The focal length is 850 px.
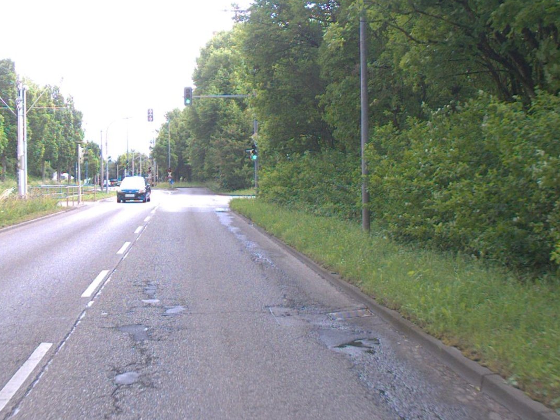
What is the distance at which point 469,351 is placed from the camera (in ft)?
23.8

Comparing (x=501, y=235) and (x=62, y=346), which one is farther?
(x=501, y=235)

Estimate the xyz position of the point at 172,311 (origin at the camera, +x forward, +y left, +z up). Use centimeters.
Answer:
(979, 125, -112)

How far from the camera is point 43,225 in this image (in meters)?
25.5

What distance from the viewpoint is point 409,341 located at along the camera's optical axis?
27.0ft

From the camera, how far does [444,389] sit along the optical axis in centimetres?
657

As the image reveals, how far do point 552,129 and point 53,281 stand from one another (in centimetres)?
717

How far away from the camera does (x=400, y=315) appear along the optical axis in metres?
9.11

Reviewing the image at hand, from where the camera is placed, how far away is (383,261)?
41.5ft

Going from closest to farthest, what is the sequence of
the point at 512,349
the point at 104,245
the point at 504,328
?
the point at 512,349 → the point at 504,328 → the point at 104,245

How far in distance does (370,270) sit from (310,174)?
17017 mm

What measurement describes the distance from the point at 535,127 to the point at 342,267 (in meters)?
4.08

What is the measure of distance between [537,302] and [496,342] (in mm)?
1160

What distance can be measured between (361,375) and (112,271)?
764 centimetres

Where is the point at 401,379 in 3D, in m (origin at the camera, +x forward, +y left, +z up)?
(6.81, -0.94, -1.27)

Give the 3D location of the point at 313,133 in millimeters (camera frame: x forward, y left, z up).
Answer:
(42441, -1635, 3621)

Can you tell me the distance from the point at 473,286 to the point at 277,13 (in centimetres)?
1657

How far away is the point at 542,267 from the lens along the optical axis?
1119 centimetres

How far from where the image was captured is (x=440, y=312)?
836 cm

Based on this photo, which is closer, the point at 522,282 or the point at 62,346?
the point at 62,346

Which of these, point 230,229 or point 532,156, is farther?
point 230,229

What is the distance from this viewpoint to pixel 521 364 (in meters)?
6.30

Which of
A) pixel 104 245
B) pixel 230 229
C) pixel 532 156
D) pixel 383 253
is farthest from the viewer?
pixel 230 229
